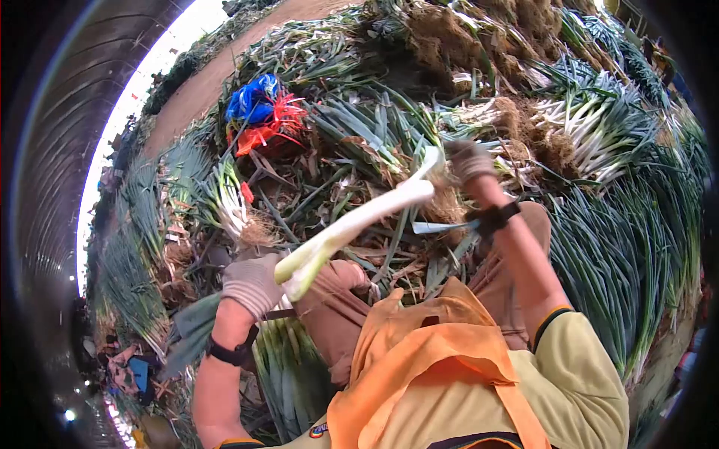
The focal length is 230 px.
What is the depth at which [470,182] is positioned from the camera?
13.18 inches

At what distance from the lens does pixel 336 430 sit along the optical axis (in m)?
0.172

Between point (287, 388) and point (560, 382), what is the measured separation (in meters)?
0.735

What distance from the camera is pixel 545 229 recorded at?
0.393 meters

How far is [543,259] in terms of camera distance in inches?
10.85

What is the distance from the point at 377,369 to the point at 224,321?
8.46 inches

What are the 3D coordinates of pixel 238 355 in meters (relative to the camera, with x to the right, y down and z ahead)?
(-0.180, 0.174, 0.251)

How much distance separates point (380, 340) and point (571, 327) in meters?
0.340

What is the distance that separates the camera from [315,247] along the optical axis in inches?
12.40

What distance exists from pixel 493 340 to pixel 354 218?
0.256 meters

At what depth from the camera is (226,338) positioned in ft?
0.807

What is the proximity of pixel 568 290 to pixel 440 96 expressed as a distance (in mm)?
1057

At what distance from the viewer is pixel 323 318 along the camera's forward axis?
0.478 m

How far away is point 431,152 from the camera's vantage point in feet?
1.338

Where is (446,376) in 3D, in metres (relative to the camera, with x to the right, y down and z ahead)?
(0.086, 0.160, 0.207)

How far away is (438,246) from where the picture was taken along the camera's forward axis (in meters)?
0.812

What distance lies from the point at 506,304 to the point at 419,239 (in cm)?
49.9

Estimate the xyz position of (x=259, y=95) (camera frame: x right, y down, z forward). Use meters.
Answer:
(-0.583, -0.725, 0.981)
